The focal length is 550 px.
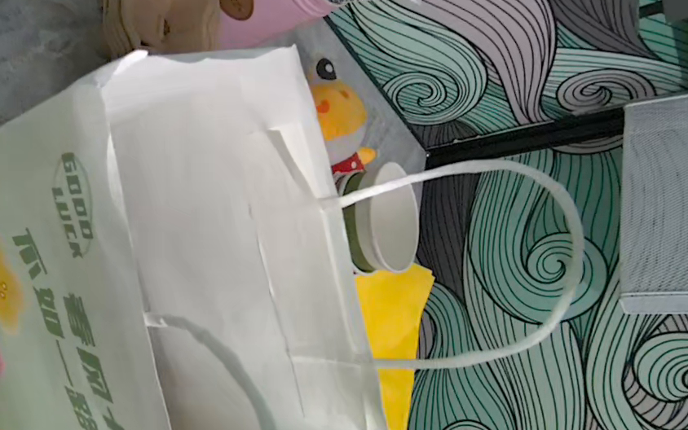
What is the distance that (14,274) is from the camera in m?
0.203

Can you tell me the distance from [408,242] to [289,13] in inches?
8.64

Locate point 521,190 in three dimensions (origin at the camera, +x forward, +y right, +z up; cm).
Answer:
(105.6, 27.4, 3.2)

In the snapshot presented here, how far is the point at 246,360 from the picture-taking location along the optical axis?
31.5 centimetres

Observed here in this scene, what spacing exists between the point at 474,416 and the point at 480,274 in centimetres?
22.1

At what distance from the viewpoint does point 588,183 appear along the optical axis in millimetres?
1014

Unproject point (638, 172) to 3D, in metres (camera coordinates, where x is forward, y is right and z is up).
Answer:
(0.889, 0.369, 0.047)

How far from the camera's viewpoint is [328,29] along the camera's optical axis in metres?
0.832

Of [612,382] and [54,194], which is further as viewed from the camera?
[612,382]

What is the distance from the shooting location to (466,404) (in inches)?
37.02

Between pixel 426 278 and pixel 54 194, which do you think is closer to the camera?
pixel 54 194

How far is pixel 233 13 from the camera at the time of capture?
520 millimetres

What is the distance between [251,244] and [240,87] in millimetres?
81

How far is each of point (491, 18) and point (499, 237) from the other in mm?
335

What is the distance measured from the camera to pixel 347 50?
36.78 inches

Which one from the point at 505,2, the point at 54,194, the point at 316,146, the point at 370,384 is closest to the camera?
the point at 54,194

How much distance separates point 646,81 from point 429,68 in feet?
0.955

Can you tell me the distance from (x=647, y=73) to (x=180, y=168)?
0.839 metres

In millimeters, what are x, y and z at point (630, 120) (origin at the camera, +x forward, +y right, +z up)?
(923, 370, 116)

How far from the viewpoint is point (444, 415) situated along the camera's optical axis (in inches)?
37.16

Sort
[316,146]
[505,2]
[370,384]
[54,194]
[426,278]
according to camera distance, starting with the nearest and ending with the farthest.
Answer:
1. [54,194]
2. [316,146]
3. [370,384]
4. [426,278]
5. [505,2]

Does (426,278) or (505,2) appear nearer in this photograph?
(426,278)

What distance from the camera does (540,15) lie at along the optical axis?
2.886 ft
